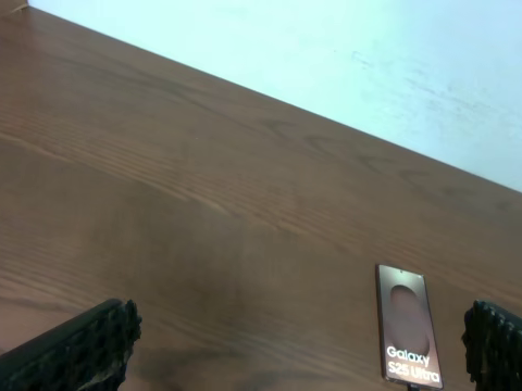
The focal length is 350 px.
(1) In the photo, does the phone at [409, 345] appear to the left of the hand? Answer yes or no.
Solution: No.
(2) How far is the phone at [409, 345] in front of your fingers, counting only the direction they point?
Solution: Around 0.245 meters.
